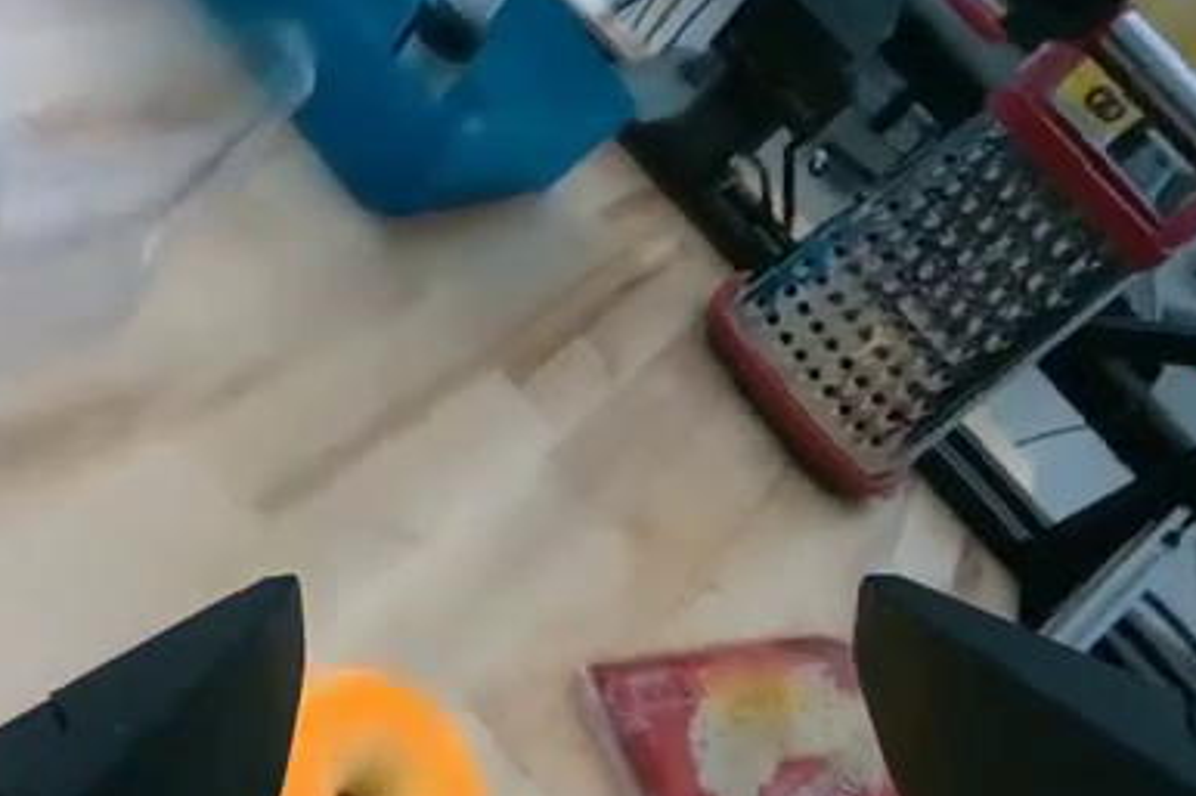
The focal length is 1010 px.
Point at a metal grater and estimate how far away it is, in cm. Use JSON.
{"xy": [937, 286], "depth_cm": 50.9}
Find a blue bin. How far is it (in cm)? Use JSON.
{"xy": [429, 150], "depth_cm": 42.5}
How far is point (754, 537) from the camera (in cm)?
49.6
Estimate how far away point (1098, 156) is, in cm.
47.5
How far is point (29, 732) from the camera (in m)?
0.069
